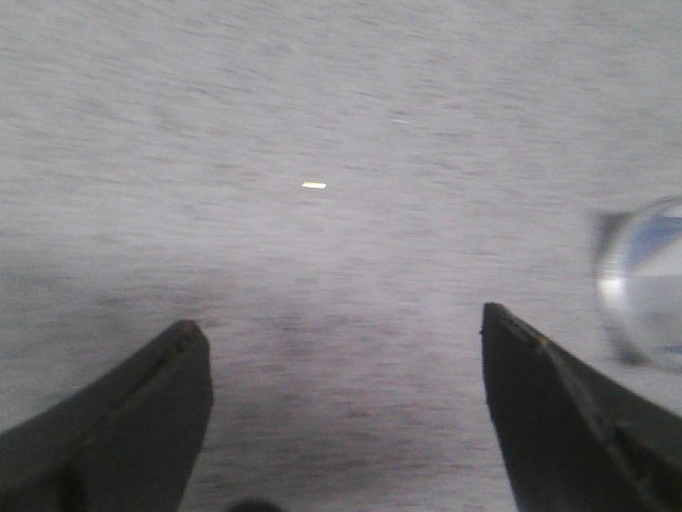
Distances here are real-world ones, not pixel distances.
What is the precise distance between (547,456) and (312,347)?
5.01 inches

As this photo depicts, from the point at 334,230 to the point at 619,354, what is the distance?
14.6cm

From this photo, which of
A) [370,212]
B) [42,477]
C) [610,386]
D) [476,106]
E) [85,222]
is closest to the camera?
[42,477]

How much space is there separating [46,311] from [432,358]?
0.470 ft

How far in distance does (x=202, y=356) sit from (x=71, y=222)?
0.377 feet

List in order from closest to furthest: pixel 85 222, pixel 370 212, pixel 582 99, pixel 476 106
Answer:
pixel 85 222 → pixel 370 212 → pixel 476 106 → pixel 582 99

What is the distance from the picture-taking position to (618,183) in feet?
0.929

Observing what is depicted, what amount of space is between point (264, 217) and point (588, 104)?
19.5 cm

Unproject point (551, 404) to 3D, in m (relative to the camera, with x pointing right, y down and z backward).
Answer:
(0.034, 0.024, -0.089)

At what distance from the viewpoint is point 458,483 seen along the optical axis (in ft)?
0.697

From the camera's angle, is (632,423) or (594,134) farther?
(594,134)

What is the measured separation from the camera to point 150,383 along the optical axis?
0.087 m

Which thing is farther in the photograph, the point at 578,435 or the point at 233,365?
the point at 233,365

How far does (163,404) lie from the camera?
0.299ft

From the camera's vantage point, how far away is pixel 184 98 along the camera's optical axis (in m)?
0.222

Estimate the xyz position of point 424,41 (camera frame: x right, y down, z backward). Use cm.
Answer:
(4.3, -11.0, -27.3)

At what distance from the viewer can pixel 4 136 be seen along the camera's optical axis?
0.196 meters

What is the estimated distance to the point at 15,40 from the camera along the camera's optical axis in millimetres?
207

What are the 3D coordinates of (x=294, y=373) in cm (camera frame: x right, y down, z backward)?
(-1.7, 4.4, -20.4)

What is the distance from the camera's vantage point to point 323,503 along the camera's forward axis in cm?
19.5

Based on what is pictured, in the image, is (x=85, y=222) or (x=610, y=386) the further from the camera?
(x=85, y=222)

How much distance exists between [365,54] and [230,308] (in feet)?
0.459

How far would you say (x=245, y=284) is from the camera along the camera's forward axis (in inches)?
8.18
